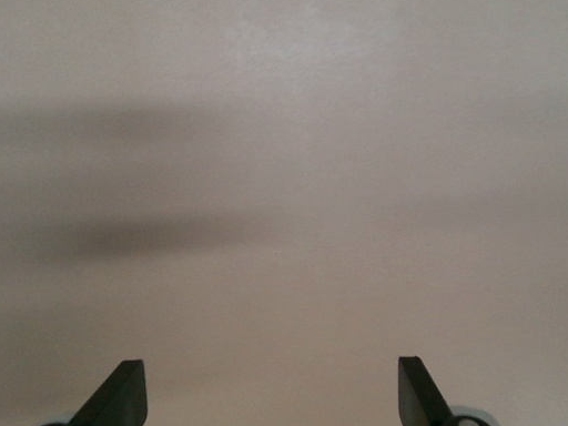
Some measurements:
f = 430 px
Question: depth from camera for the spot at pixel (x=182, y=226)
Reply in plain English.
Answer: The spot at pixel (x=182, y=226) sits 39.8 cm from the camera.

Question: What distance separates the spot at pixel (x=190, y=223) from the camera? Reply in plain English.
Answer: The range from the camera to the spot at pixel (x=190, y=223) is 39.8 cm.

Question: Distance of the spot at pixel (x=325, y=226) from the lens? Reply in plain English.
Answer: The distance between the lens and the spot at pixel (x=325, y=226) is 41.7 cm.

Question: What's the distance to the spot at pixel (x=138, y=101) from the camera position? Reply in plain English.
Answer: The scene depth at the spot at pixel (x=138, y=101) is 36.3 cm.

